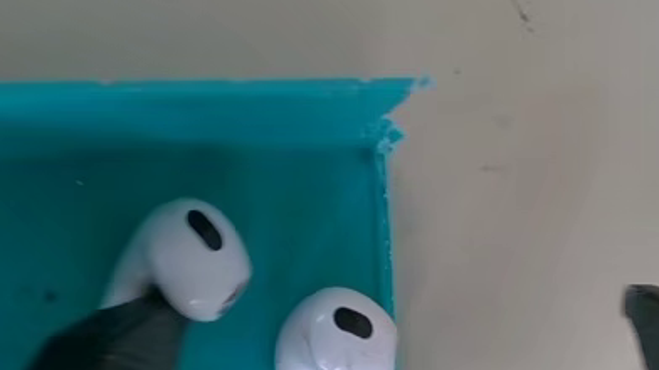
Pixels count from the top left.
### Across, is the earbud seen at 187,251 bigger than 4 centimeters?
no

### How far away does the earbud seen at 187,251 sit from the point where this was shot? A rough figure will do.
9 centimeters, roughly.

